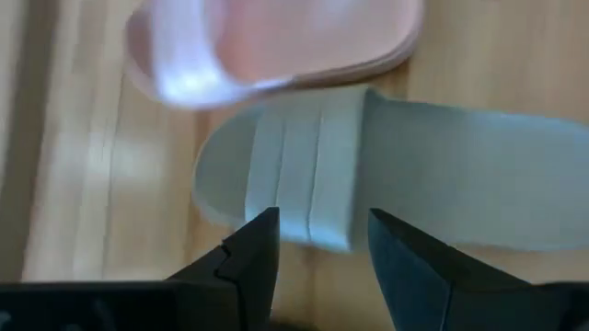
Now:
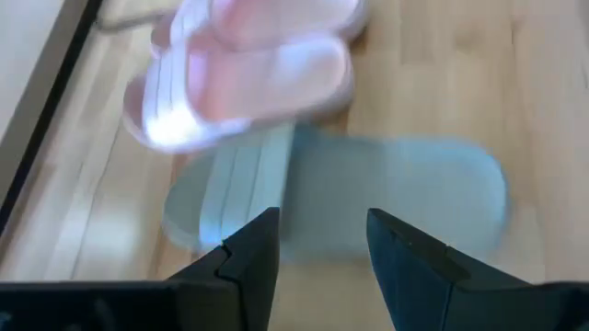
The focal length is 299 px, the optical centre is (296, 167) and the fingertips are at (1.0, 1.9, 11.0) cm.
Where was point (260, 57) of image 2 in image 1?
out of view
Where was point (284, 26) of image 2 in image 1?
out of view
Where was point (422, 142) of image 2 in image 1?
[508, 115]
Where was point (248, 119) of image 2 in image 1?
[284, 76]
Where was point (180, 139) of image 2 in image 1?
[201, 96]
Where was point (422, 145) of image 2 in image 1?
[508, 120]
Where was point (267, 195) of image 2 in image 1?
[333, 171]
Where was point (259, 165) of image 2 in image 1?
[320, 137]
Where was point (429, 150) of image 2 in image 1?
[516, 126]
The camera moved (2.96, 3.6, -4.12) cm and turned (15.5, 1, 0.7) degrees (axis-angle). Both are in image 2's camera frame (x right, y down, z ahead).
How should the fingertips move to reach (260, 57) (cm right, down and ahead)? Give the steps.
Same point in image 1: out of view, so can't triangulate
Depth by eye ~ 28.3 cm
Right of the camera = (x - centre x) * depth / focal length = (260 - 296) * 28.3 / 299 = -3.4 cm
Down from the camera = (y - centre y) * depth / focal length = (57 - 167) * 28.3 / 299 = -10.4 cm
From the fingertips = (right, down, depth) - fingertips = (-3.4, -10.4, 28.3) - (1.0, 1.9, 11.0) = (-4.4, -12.3, 17.3) cm
Would closing now pinch that exact spot? no
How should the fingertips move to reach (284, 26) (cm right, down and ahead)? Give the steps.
Same point in image 1: out of view, so can't triangulate
Depth by eye ~ 28.6 cm
Right of the camera ~ -1.2 cm
Down from the camera ~ -13.7 cm
From the fingertips = (right, down, depth) - fingertips = (-1.2, -13.7, 28.6) - (1.0, 1.9, 11.0) = (-2.2, -15.6, 17.6) cm
Would closing now pinch that exact spot? no
